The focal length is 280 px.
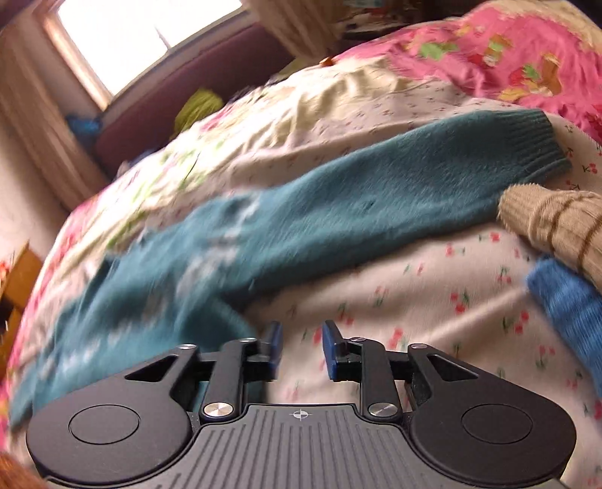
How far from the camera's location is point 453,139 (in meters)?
0.21

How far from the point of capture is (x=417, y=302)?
0.545 feet

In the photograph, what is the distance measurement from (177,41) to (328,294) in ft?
7.48

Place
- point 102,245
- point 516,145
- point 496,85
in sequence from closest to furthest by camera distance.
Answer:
point 516,145 → point 496,85 → point 102,245

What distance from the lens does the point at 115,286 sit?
330 millimetres

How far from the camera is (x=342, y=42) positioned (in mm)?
1178

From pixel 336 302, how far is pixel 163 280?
0.19 m

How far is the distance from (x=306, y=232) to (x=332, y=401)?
0.14 meters

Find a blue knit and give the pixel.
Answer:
[564,304]

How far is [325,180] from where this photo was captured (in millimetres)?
265

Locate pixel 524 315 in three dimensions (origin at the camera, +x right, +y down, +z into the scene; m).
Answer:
(0.131, 0.032, 0.125)

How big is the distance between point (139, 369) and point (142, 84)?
2.28 meters

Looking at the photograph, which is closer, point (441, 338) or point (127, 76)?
point (441, 338)

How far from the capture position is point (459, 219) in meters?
0.19

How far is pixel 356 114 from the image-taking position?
0.37 m

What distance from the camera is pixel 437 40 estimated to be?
39.9cm

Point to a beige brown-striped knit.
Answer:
(556, 221)

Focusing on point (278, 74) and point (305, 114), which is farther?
point (278, 74)

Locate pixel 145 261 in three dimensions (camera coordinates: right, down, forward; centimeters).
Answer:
(-21.1, 0.2, 33.7)
